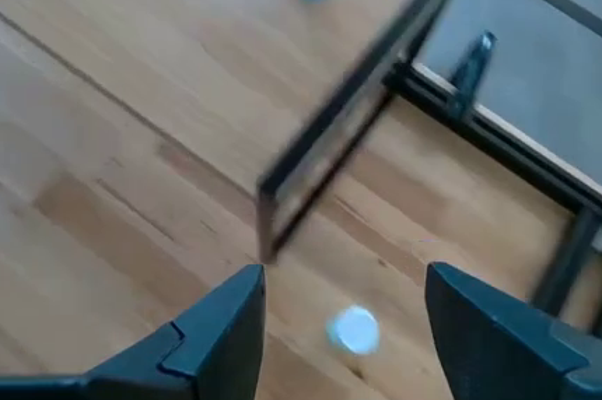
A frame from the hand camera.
The sideways and vertical offset from the gripper's axis to the pale-capped bottle located at (353, 329) is 0.018 m right and 0.128 m down.
Looking down the gripper's axis, the fingertips are behind the pale-capped bottle located at (353, 329) by 0.157 m.
